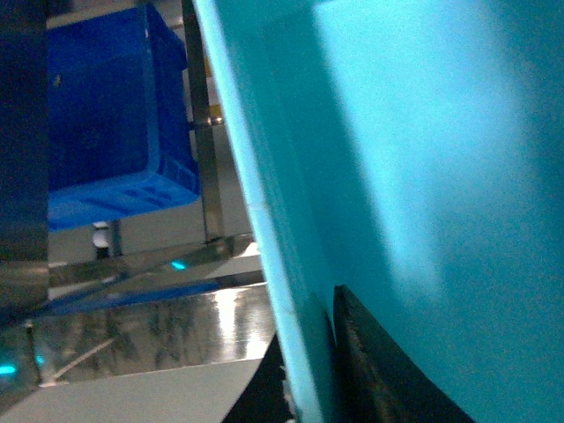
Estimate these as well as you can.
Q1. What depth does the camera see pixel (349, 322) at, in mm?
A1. Close to 82 millimeters.

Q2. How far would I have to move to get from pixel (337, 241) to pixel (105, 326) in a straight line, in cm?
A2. approx 14.7 centimeters

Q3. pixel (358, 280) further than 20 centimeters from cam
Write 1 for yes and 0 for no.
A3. 0

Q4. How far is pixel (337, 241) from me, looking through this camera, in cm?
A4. It's roughly 15.8 centimeters from the lens.

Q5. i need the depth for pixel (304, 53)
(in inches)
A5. About 6.7 inches from the camera.

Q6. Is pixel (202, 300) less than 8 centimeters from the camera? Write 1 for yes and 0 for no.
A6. 0

